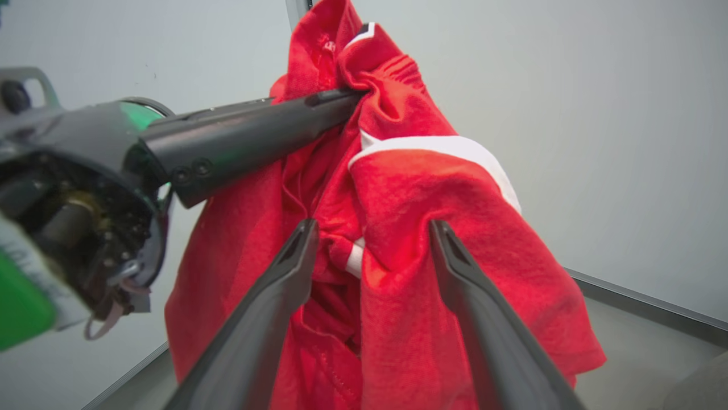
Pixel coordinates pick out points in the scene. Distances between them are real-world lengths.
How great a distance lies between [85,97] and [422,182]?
49.7 centimetres

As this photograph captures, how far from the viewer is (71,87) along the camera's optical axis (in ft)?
1.145

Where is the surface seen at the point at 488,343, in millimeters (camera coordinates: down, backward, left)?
(32, -63, -29)

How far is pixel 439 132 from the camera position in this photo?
117mm

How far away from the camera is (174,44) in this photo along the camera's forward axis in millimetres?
416

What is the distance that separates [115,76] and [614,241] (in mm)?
875

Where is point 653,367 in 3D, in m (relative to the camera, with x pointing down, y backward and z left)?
(0.304, -0.483, -0.538)

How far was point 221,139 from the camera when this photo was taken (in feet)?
0.317

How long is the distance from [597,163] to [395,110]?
52.7 centimetres

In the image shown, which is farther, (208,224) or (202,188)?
(208,224)

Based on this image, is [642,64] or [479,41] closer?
[642,64]

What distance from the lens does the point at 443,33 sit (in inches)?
19.85

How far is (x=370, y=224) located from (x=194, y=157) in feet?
0.216

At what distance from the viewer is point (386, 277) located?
4.23 inches

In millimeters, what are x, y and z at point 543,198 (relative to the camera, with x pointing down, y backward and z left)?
(-10, -550, -359)

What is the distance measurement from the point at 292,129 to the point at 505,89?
0.508 metres

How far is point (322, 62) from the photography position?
127 millimetres

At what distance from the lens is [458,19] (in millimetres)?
478

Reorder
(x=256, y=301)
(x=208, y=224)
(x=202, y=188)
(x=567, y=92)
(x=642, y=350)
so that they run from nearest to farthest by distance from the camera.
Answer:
(x=256, y=301), (x=202, y=188), (x=208, y=224), (x=567, y=92), (x=642, y=350)

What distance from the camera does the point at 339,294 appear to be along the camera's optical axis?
0.433 ft

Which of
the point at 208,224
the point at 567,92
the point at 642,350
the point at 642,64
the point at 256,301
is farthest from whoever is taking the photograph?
the point at 642,350

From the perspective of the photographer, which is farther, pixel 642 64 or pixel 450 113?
pixel 450 113

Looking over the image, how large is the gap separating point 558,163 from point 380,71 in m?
0.517
